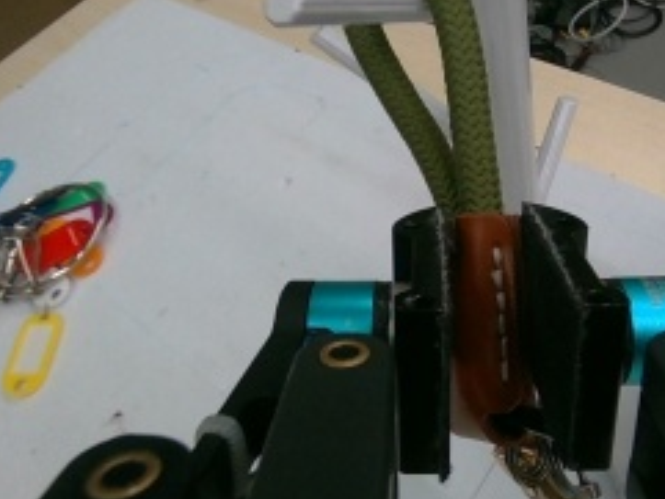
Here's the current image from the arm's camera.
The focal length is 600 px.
| camera range to the spot at pixel (x=73, y=318) (metres) | 0.362 |
| the spot at pixel (x=1, y=266) or the spot at pixel (x=131, y=70) nearer camera | spot at pixel (x=1, y=266) |
| the spot at pixel (x=304, y=403) depth (from camera) (metres) | 0.063 |
| shallower of the spot at pixel (x=208, y=117) and the spot at pixel (x=12, y=412) | spot at pixel (x=12, y=412) |
| sensor-to-spot at pixel (x=616, y=111) distance (metres) | 0.345 |
| measured distance the spot at pixel (x=304, y=403) to the spot at pixel (x=208, y=117) (metres) | 0.386 |
